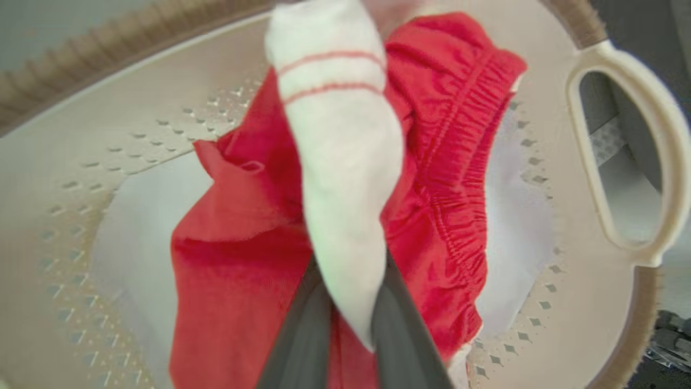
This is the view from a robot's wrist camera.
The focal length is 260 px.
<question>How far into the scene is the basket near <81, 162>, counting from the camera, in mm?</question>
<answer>Approx. 119 mm</answer>
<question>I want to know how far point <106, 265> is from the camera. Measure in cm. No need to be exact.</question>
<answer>Approx. 16 cm</answer>
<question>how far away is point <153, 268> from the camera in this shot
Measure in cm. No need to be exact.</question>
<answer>Approx. 17 cm</answer>
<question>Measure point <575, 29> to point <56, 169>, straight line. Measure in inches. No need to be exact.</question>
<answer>Approx. 9 in</answer>
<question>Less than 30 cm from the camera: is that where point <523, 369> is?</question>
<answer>Yes</answer>
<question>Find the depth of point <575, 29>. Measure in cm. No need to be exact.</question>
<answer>Approx. 11 cm</answer>
